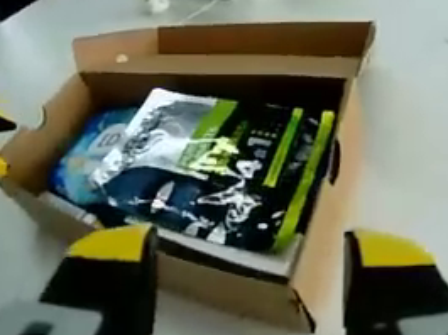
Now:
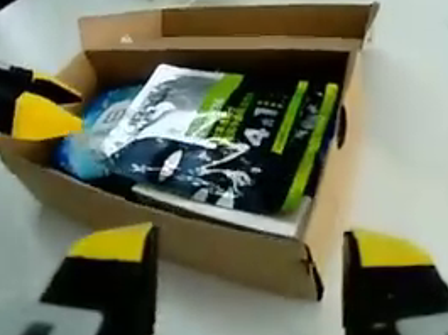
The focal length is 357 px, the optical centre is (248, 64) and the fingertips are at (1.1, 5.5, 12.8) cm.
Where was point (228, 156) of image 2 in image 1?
[220, 189]
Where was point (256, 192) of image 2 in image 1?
[247, 227]
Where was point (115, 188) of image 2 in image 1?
[109, 218]
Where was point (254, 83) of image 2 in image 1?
[248, 111]
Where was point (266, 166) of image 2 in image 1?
[258, 200]
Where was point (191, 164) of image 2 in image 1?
[183, 197]
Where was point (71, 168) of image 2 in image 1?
[67, 192]
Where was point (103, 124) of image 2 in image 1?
[98, 148]
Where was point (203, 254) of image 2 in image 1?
[197, 285]
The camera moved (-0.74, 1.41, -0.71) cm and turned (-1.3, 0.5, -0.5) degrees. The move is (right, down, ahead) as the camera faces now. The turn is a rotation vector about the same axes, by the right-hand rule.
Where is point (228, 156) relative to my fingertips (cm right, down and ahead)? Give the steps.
In image 1: (220, 189)
Lens distortion: too large to triangulate
Depth by eye ≈ 21.9 cm
Right of the camera ≈ -1.2 cm
Down from the camera ≈ 5.8 cm
From the fingertips = (right, down, depth) − fingertips = (-1.2, 5.8, 21.9) − (1.1, 5.5, 12.8) = (-2.3, 0.3, 9.1) cm
Would closing now pinch that exact spot? no
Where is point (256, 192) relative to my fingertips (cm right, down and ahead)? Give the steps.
In image 1: (247, 227)
Lens distortion: too large to triangulate
Depth by eye ≈ 19.3 cm
Right of the camera ≈ 0.4 cm
Down from the camera ≈ 7.2 cm
From the fingertips = (right, down, depth) − fingertips = (0.4, 7.2, 19.3) − (1.1, 5.5, 12.8) = (-0.7, 1.7, 6.5) cm
Would closing now pinch that exact spot? no
